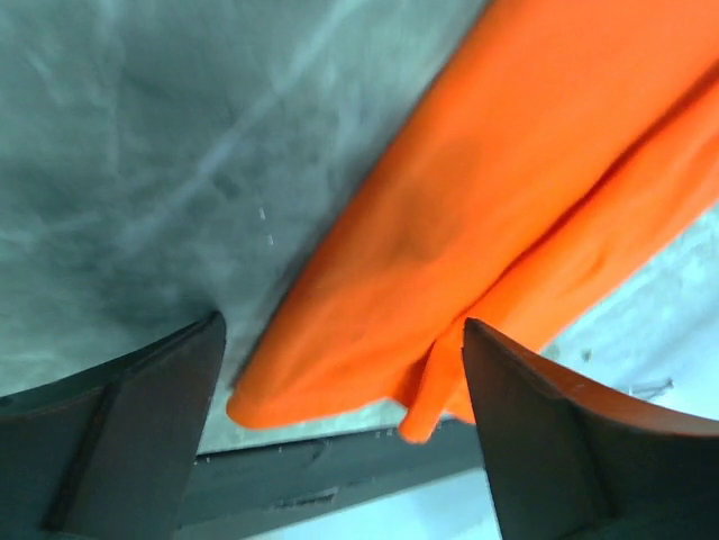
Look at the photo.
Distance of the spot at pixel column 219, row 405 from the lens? 189 mm, roughly.
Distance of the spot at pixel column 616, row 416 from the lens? 69 mm, roughly.
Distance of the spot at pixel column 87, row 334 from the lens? 131 mm, roughly.
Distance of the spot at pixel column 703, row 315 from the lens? 454 mm, roughly.
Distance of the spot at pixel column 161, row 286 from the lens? 130 mm, roughly.
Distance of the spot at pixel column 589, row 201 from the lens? 182 mm, roughly.
